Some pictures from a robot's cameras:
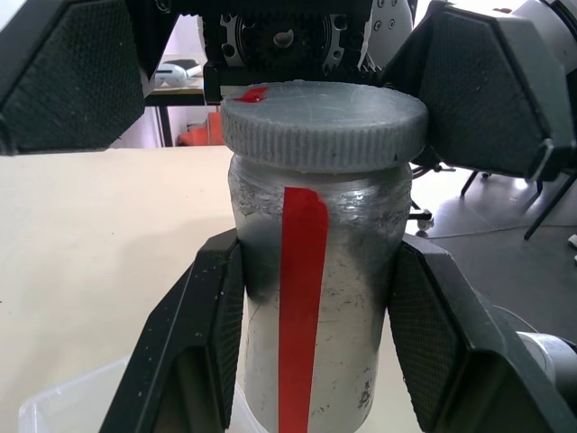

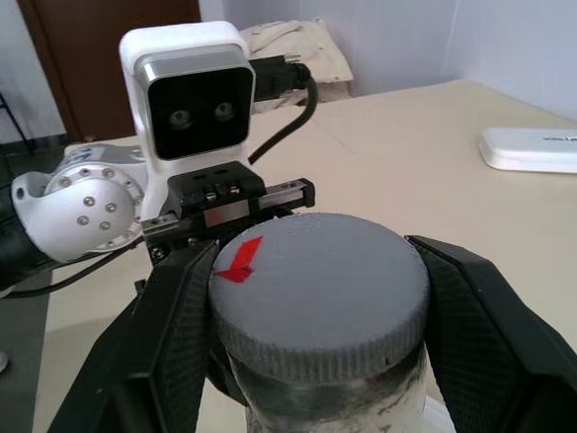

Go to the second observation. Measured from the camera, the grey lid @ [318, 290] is 7.9 centimeters away.
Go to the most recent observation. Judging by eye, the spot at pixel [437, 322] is 8.0 centimeters from the camera.
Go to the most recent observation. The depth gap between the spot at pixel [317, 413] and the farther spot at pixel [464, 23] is 70.7 centimeters.
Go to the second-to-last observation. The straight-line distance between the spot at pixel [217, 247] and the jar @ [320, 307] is 2.7 centimeters.
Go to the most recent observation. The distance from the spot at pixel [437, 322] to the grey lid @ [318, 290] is 2.5 centimeters.
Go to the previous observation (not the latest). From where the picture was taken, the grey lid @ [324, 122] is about 6.4 centimeters away.
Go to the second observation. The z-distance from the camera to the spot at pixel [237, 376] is 8.1 centimeters.
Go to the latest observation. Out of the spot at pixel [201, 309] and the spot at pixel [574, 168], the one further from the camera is the spot at pixel [574, 168].
